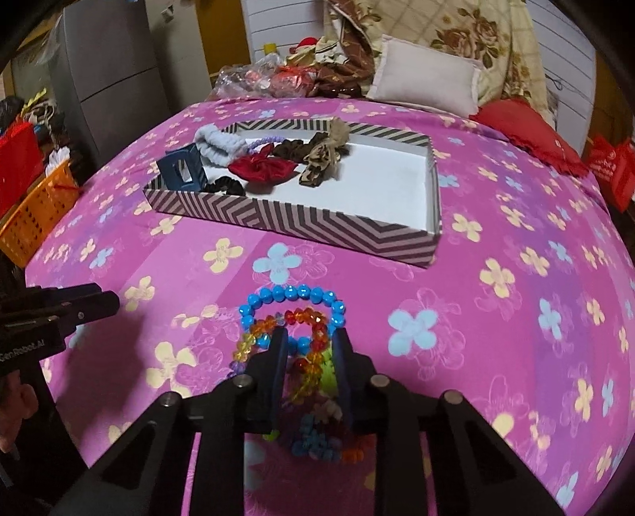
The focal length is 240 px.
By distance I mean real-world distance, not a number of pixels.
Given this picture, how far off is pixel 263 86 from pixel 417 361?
102.1 centimetres

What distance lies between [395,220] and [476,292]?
0.332 feet

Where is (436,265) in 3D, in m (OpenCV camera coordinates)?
(0.107, -0.005, 0.179)

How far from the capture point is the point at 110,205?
325 mm

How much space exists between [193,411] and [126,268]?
0.224m

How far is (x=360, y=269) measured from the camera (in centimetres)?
18.4

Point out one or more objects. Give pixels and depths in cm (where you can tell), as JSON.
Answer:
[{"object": "beaded bracelets", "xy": [296, 318]}, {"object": "bedspread", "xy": [496, 318], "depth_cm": 14.2}]

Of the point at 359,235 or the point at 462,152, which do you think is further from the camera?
the point at 462,152

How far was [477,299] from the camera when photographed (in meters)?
0.155

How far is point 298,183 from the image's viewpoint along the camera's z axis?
0.870 ft

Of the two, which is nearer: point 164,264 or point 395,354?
point 395,354

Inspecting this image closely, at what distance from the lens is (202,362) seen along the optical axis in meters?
0.146

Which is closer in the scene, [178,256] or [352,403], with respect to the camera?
[352,403]

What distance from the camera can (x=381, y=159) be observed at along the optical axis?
29.4 centimetres

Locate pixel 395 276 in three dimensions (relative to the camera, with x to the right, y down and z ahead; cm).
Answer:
(6.8, 0.4, 17.6)

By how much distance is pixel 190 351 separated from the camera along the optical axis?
152 millimetres

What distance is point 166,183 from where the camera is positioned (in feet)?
0.849
